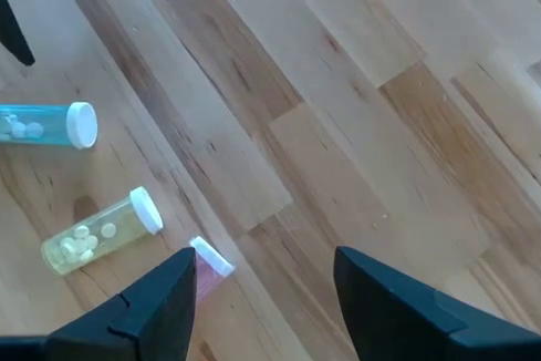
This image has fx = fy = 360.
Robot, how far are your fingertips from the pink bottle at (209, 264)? 9.7 centimetres.
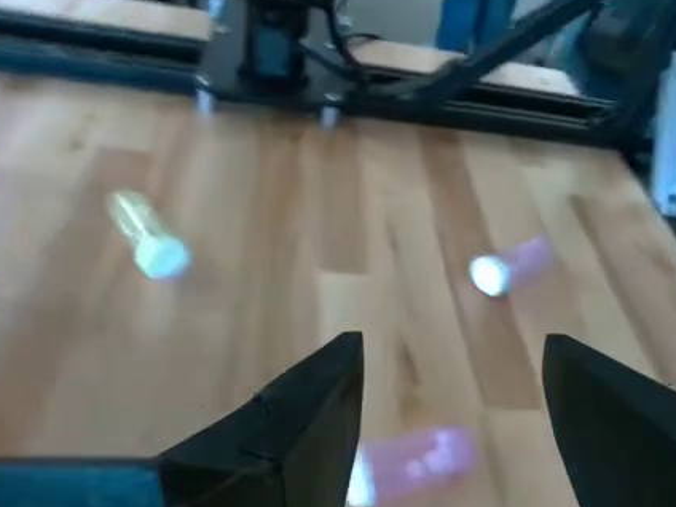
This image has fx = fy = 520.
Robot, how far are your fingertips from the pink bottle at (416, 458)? 16.1 centimetres.
